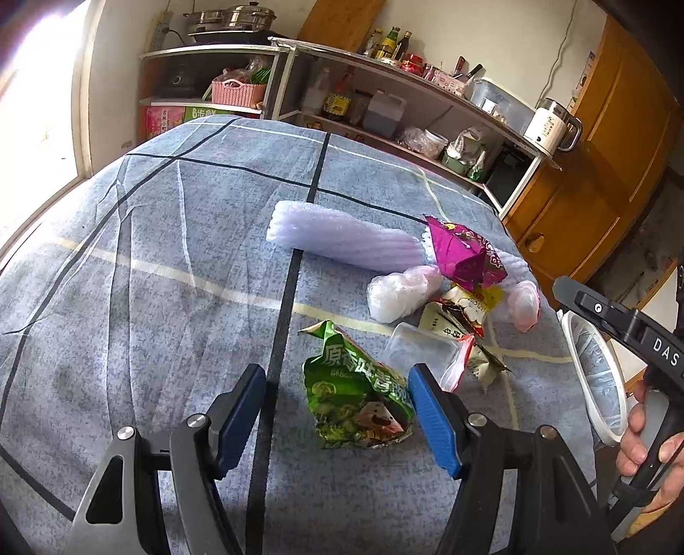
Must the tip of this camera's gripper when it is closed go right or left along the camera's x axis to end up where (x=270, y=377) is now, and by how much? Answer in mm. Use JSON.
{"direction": "left", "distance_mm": 33}

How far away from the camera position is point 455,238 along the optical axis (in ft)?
0.518

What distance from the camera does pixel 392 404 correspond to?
4.07 inches

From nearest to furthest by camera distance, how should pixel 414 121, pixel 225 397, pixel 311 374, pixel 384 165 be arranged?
1. pixel 225 397
2. pixel 311 374
3. pixel 384 165
4. pixel 414 121

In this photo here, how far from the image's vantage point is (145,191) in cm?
17.3

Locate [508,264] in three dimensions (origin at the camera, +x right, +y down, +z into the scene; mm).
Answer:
(160, -32, 209)

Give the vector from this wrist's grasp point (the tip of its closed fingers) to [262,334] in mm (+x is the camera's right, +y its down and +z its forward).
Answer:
(-41, -16, 5)

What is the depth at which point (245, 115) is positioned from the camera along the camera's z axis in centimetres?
79.9

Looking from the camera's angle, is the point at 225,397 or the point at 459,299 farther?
the point at 459,299

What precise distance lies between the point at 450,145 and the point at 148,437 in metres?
1.376

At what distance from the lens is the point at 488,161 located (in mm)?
1091

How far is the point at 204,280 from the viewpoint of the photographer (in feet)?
0.472

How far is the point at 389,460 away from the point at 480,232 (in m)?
0.323

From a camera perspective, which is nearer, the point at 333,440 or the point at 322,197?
the point at 333,440

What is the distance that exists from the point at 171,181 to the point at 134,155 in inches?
4.06

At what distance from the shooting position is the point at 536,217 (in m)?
0.991

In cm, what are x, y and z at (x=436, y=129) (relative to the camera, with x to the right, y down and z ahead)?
(50.3, -87.6, 108.4)

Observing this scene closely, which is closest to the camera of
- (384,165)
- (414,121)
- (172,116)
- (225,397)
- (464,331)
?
(225,397)

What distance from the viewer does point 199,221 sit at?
0.562 feet

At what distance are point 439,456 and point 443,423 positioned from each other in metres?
0.012

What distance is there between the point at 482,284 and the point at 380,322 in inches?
3.01

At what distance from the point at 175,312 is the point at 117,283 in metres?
0.049

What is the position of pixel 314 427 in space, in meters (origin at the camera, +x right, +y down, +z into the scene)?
(-0.011, 0.060, 0.113)

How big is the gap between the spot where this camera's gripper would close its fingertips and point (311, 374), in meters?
0.027

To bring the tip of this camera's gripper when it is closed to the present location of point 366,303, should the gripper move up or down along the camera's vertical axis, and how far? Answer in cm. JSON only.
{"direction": "up", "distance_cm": 3.2}

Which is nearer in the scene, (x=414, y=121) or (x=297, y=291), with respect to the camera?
(x=297, y=291)

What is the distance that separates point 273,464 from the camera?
0.094m
